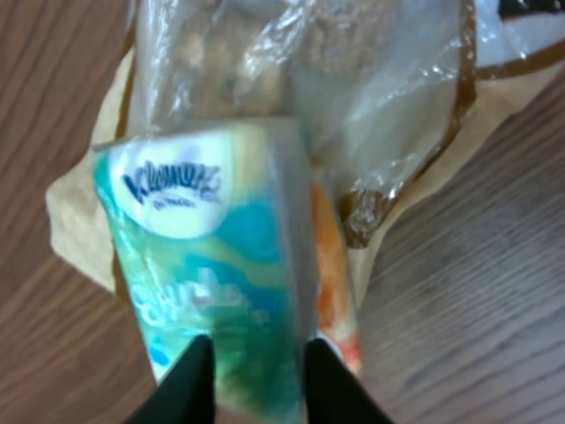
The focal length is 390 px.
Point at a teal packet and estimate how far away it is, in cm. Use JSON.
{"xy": [204, 191], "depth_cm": 8.1}
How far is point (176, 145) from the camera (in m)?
0.081
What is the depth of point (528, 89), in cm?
12.7
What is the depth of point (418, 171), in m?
0.133
